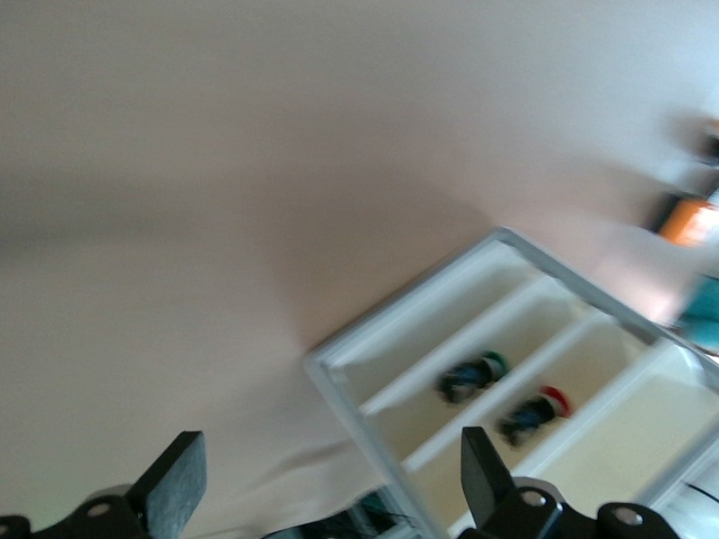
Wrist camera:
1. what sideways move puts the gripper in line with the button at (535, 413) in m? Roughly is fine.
0.20 meters right
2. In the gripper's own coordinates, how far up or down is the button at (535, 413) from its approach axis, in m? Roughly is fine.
0.12 meters down
